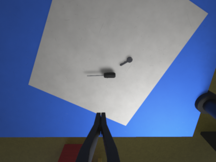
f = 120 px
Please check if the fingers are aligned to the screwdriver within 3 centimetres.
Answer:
No.
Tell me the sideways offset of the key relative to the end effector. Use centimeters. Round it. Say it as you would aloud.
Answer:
Right eight centimetres.
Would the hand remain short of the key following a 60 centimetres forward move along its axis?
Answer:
No.
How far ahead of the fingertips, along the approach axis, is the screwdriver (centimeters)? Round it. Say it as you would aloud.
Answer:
Twenty-six centimetres.
